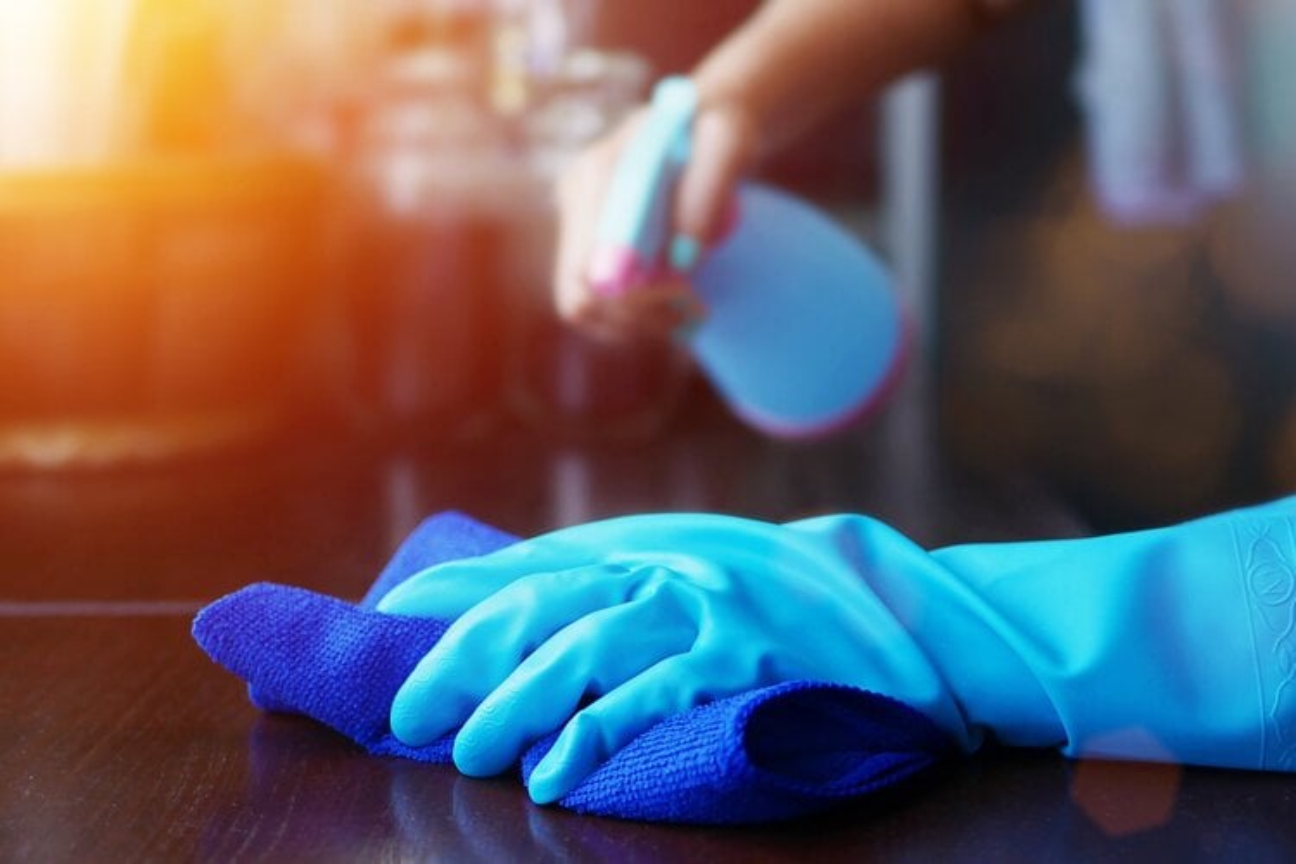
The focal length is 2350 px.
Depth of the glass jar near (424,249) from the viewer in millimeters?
1532
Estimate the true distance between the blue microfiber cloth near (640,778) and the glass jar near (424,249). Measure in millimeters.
895
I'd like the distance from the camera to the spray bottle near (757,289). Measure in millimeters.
1098
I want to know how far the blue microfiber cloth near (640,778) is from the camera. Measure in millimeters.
677
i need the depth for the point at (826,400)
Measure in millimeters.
1161
